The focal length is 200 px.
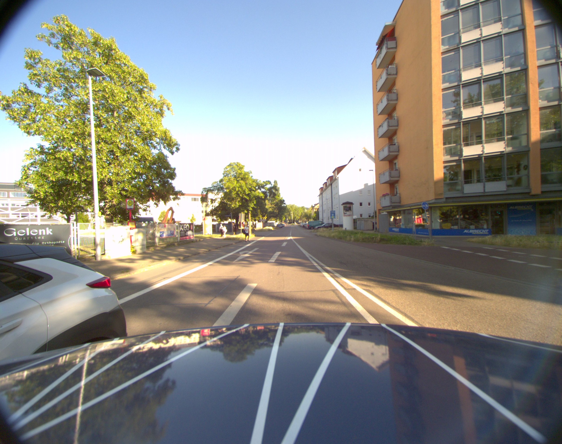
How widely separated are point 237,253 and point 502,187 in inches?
734

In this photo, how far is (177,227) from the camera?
1600 centimetres

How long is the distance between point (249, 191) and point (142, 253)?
55.8 ft

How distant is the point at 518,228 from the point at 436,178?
670 centimetres

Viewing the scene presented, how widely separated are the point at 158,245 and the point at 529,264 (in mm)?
18894

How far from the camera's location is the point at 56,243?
785cm

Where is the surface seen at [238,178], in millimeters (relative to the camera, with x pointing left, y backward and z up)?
(5469, -24555, 5627)

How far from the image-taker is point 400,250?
447 inches

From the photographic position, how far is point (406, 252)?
34.6ft

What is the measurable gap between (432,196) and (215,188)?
37710 millimetres

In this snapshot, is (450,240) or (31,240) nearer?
(31,240)

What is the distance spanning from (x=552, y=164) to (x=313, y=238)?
17977mm

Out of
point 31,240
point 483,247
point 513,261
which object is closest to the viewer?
point 31,240

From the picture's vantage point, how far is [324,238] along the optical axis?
20.9 m

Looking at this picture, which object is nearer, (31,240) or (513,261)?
(31,240)

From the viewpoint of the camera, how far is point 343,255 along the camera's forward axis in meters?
10.4

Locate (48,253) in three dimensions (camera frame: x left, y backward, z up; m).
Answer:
(9.05, -7.63, -1.13)

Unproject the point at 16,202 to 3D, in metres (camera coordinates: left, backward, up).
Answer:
(84.81, -62.94, 6.97)

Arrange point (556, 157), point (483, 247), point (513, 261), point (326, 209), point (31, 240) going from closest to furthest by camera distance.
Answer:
point (31, 240), point (513, 261), point (483, 247), point (556, 157), point (326, 209)

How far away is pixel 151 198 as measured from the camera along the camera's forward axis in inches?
681

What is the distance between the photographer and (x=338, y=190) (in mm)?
47422

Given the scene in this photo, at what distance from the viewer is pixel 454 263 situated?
25.7ft

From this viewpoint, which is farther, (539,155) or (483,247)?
(539,155)
